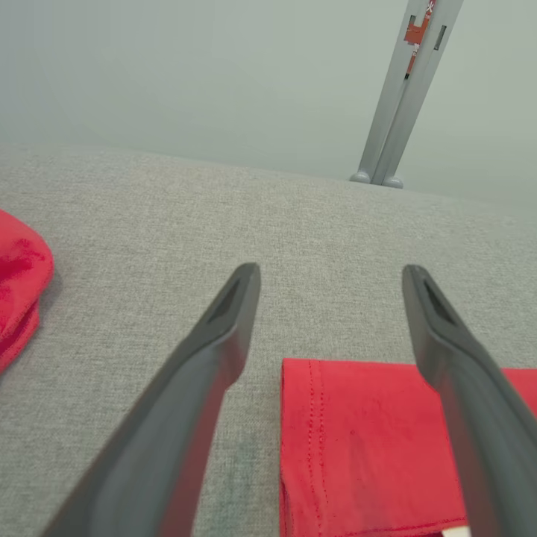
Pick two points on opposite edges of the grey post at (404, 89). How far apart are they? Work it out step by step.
Real size ≈ 7.4 cm
Opposite edges: (383, 83), (425, 96)
Apparent size = √((425 − 383)² + (96 − 83)²) = 44 px
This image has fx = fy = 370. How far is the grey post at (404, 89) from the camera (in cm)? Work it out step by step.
Depth = focal length × real size / apparent size = 370 × 7.4 / 44 = 62.2 cm
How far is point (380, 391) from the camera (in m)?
0.174
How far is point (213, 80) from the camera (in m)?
0.561
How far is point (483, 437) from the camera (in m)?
0.061
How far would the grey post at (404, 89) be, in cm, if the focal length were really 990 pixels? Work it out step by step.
Depth = focal length × real size / apparent size = 990 × 7.4 / 44 = 166.5 cm
